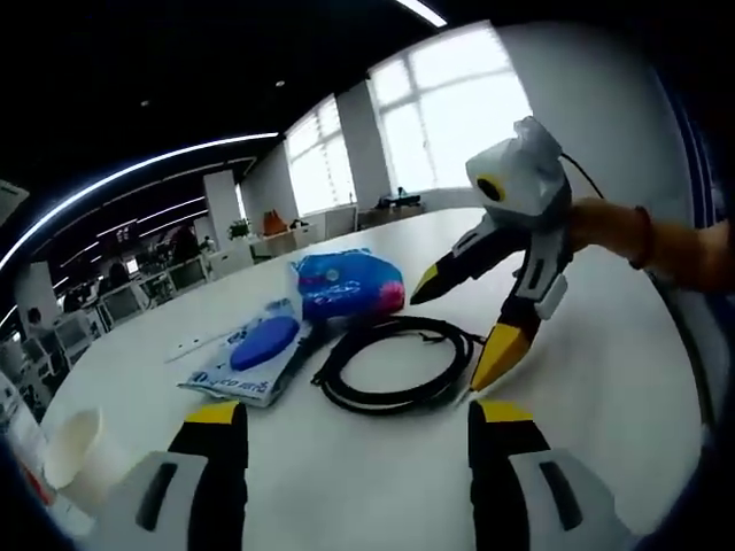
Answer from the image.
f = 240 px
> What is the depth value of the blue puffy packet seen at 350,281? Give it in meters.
0.296
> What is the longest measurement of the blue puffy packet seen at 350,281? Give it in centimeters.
13.0
